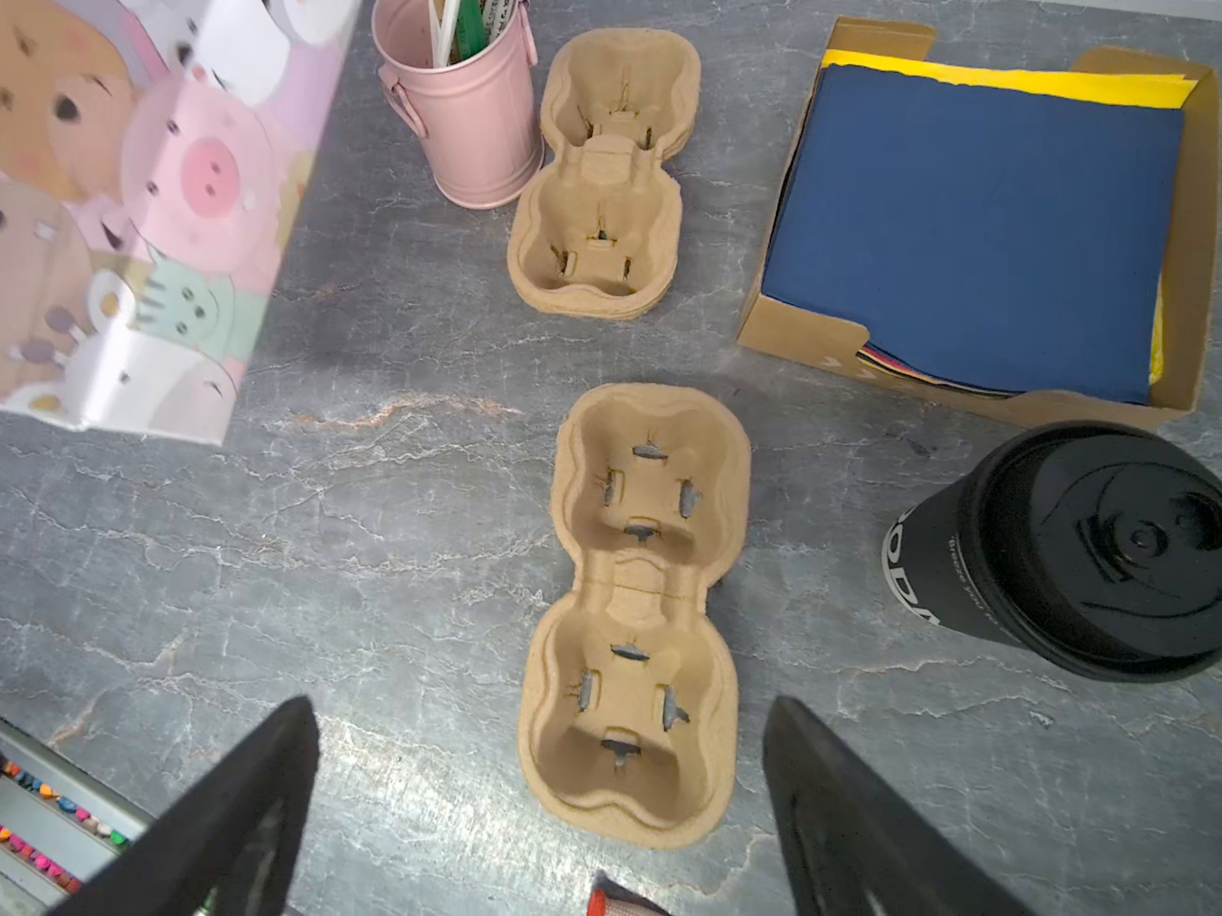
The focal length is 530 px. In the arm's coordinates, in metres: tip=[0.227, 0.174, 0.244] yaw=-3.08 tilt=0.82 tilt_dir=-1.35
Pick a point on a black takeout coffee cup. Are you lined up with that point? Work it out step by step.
Black takeout coffee cup: pixel (1088, 551)
Going straight down, the gripper lands at: (596, 656)
Error right in the image: about 0.180 m
Error up in the image: about 0.038 m
Image right, in the arm's axes = (cos(yaw), sin(yaw)) = (cos(-3.08), sin(-3.08)) = (-0.998, -0.062)
Image up, in the arm's axes = (-sin(yaw), cos(yaw)) = (0.062, -0.998)
Move = error right * image right + error up * image up = 0.180 * (-0.998, -0.062) + 0.038 * (0.062, -0.998) = (-0.177, -0.049) m
New position = tip + move = (0.227, 0.174) + (-0.177, -0.049) = (0.050, 0.125) m
Distance to move = sqrt((-0.177)^2 + (-0.049)^2) = 0.184 m
Lined up (within 0.02 m)? 0.184 >= 0.02, so no
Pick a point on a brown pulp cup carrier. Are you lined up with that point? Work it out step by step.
Brown pulp cup carrier: pixel (632, 688)
Going straight down, the gripper lands at: (596, 656)
Error right in the image: about 0.020 m
Error up in the image: about -0.016 m
Image right, in the arm's axes = (cos(yaw), sin(yaw)) = (cos(-3.08), sin(-3.08)) = (-0.998, -0.062)
Image up, in the arm's axes = (-sin(yaw), cos(yaw)) = (0.062, -0.998)
Move = error right * image right + error up * image up = 0.020 * (-0.998, -0.062) + (-0.016) * (0.062, -0.998) = (-0.021, 0.015) m
New position = tip + move = (0.227, 0.174) + (-0.021, 0.015) = (0.206, 0.189) m
Distance to move = sqrt((-0.021)^2 + 0.015^2) = 0.026 m
Lined up (within 0.02 m)? 0.026 >= 0.02, so no
